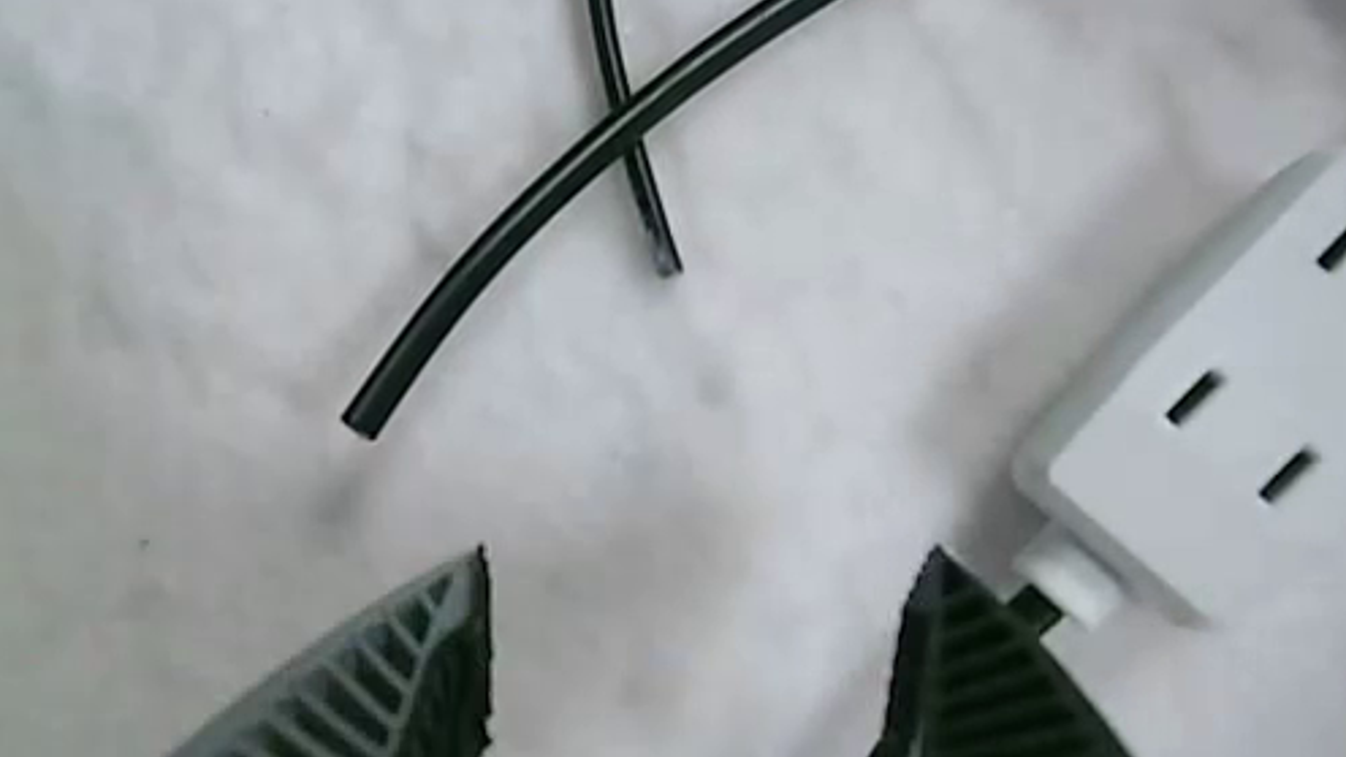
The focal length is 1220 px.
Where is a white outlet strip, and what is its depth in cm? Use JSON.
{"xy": [1255, 397], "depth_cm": 13.9}
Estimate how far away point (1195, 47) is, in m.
0.149
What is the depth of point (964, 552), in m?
0.150
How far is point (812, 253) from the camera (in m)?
0.157
